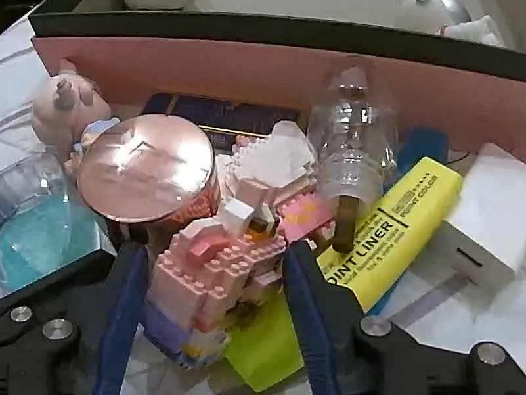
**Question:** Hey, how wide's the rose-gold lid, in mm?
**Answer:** roughly 44 millimeters

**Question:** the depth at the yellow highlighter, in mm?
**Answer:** roughly 124 millimeters

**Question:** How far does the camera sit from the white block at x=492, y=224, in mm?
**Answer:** roughly 122 millimeters

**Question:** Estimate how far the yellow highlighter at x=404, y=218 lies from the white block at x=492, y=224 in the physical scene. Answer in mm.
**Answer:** roughly 39 millimeters

